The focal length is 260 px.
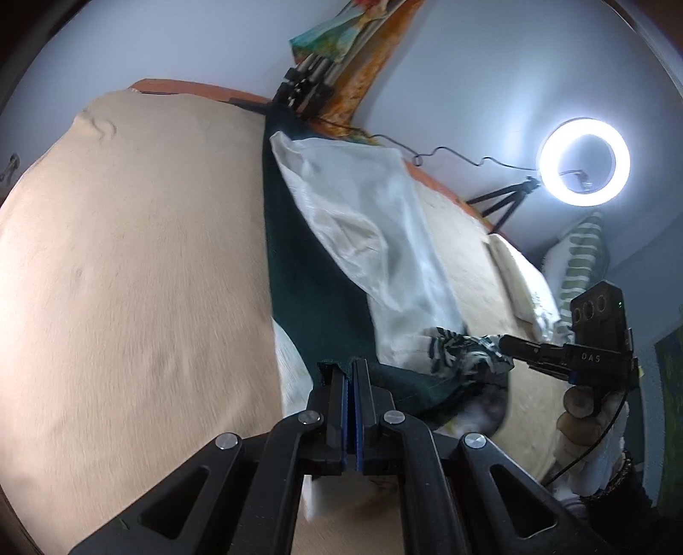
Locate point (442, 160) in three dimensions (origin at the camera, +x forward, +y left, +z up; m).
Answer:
(0.478, -0.213, 0.273)

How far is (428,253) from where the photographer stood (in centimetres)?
30.2

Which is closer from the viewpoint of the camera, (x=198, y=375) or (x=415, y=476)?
(x=415, y=476)

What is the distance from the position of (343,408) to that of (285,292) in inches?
4.42

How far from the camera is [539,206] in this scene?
591 millimetres

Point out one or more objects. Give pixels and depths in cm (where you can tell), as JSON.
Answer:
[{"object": "lit ring lamp", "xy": [585, 161]}, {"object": "tan blanket", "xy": [128, 299], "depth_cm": 12.2}, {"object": "tripod", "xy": [504, 203], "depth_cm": 55.0}, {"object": "striped pillow", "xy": [583, 256]}]

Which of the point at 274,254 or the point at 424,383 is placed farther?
the point at 274,254

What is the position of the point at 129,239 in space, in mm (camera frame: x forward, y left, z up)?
(136, 149, 35)

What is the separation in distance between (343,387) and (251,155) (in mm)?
251

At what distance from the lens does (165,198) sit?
16.6 centimetres

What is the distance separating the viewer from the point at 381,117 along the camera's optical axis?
38.8cm

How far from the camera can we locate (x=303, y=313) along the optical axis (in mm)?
180

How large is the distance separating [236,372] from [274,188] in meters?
0.17

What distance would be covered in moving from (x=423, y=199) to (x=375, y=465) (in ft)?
1.38

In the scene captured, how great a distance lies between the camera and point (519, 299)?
412mm

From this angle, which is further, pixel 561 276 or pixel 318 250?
pixel 561 276

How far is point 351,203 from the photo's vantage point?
10.18 inches

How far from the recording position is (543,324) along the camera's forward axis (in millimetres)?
434
